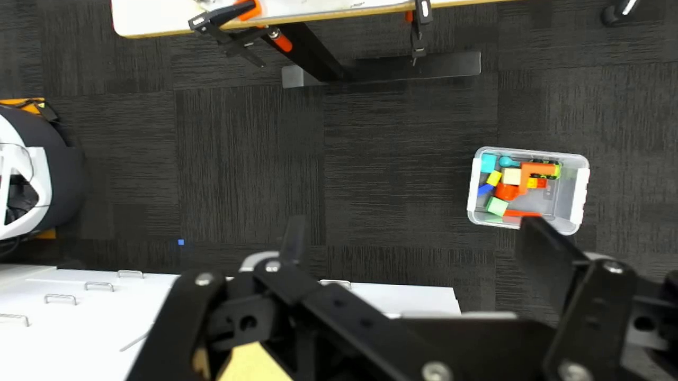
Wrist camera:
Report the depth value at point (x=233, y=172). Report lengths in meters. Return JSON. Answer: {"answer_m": 1.49}
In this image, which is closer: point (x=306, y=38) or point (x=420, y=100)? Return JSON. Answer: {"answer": "point (x=306, y=38)"}
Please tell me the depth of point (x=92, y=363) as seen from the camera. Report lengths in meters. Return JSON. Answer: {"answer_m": 0.84}
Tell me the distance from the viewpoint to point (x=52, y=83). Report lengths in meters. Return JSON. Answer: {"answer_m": 1.61}
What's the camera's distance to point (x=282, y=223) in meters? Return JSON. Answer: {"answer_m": 1.46}
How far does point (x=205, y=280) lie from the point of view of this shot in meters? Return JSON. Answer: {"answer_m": 0.11}
